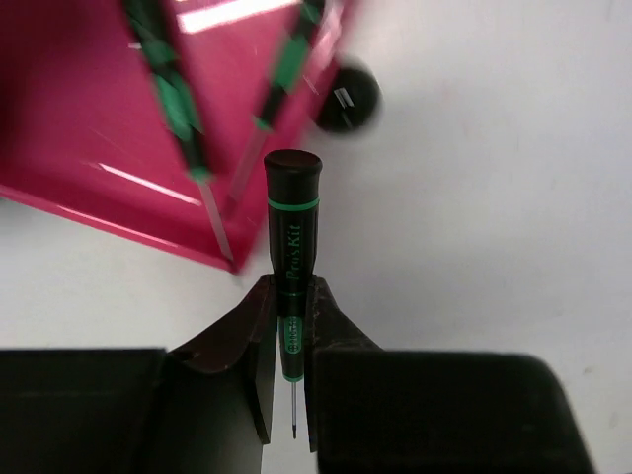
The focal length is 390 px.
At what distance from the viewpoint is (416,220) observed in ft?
0.686

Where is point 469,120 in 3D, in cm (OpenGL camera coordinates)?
(8.0, 5.9, -19.1)

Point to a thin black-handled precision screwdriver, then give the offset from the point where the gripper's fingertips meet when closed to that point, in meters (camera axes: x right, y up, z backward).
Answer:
(292, 228), offset (0.001, 0.020, 0.033)

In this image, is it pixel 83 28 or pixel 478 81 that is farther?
pixel 478 81

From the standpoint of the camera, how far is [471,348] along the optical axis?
0.240 m

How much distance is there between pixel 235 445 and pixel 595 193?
22.6cm

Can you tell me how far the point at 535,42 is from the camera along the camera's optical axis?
178 millimetres

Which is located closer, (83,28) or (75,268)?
(83,28)

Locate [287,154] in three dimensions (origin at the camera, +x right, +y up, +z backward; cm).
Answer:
(-0.6, 2.6, -11.5)

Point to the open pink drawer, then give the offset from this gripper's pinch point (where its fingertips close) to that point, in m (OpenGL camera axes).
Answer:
[89, 148], offset (-0.099, 0.060, -0.033)

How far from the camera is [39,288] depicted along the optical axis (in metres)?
0.220

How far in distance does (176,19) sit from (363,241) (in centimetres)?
13.8

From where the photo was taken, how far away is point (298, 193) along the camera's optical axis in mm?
110

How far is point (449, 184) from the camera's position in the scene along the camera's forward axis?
0.202 meters

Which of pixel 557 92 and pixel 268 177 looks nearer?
pixel 268 177

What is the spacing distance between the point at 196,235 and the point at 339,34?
0.379 ft

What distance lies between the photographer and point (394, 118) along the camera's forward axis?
0.622 feet

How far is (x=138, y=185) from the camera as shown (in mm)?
191

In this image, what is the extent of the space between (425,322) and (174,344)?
15.3cm
